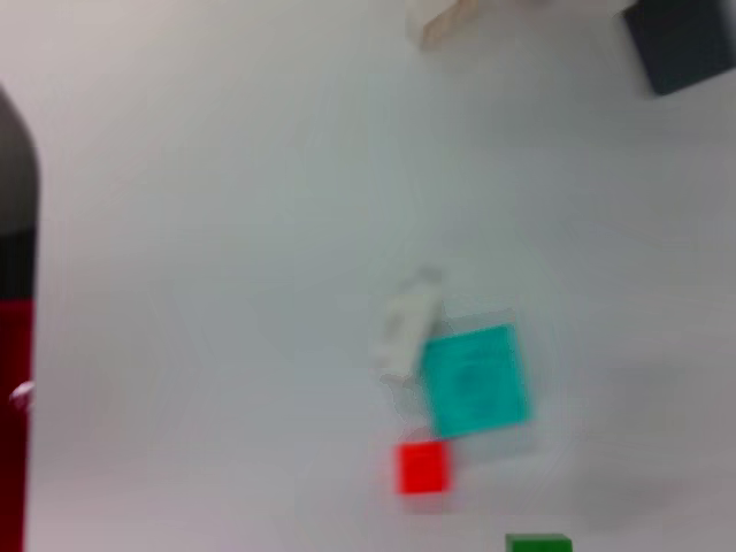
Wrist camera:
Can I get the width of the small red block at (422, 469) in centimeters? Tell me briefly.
1.8 cm, roughly.
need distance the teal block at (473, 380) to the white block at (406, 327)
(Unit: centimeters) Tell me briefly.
Somewhere around 2.8 cm.
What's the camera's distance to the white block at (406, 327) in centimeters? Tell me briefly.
23.3 cm, roughly.
